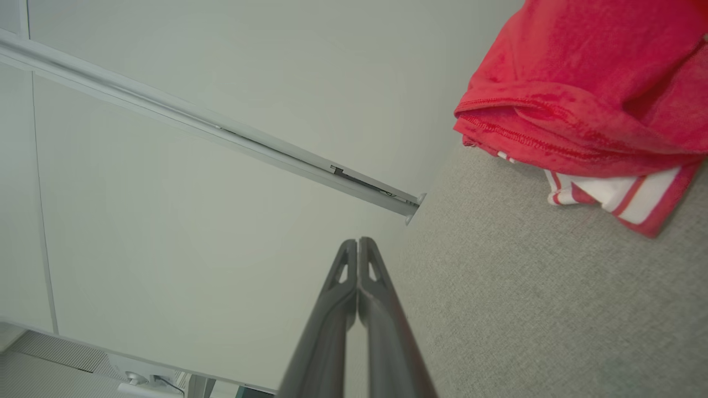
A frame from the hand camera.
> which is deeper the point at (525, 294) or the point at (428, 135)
the point at (428, 135)
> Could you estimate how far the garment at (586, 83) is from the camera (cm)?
approximately 15.1 centimetres
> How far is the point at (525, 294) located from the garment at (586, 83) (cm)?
approximately 13.8 centimetres
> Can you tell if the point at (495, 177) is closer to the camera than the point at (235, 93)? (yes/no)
yes
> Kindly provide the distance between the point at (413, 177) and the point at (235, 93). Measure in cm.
approximately 50.3 centimetres
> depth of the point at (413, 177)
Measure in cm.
approximately 75.7 centimetres
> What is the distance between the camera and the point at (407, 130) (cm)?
approximately 70.0 centimetres
